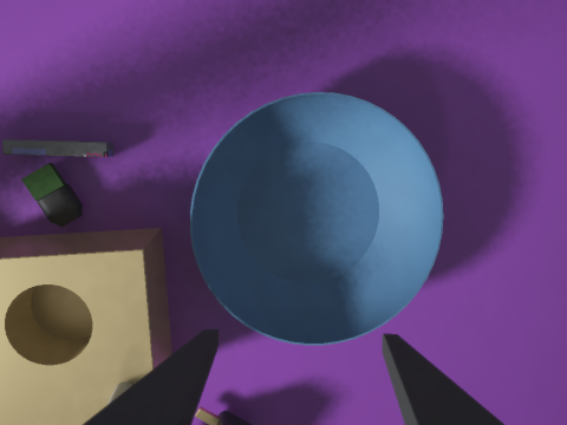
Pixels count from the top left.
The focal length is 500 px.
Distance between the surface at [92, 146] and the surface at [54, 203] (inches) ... 1.7 inches
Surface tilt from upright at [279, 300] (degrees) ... 45°
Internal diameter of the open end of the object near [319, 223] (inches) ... 5.9 inches
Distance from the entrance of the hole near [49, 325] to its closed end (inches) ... 1.3 inches
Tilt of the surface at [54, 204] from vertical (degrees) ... 90°
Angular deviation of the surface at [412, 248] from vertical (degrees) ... 33°
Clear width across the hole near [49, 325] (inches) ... 1.7 inches
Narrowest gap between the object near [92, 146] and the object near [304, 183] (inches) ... 2.4 inches
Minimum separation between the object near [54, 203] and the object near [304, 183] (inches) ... 3.0 inches
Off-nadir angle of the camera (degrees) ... 10°
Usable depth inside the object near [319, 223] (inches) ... 1.6 inches
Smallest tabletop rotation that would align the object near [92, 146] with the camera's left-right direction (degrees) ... 2°
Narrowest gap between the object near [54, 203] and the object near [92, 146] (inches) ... 0.2 inches
